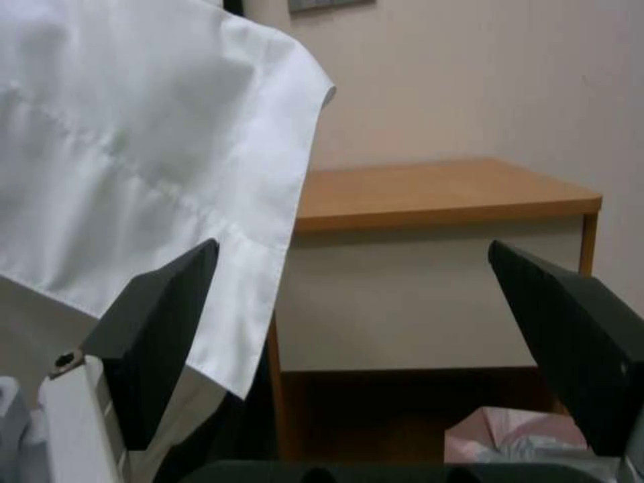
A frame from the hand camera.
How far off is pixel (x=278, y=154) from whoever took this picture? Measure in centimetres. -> 13.0 centimetres
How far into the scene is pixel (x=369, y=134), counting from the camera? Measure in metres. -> 0.680 metres
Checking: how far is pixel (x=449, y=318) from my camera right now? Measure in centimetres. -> 39.4 centimetres
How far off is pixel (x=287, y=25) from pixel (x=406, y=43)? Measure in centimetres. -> 23.8 centimetres
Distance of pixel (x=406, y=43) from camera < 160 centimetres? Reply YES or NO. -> YES
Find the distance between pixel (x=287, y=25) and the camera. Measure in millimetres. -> 652 millimetres
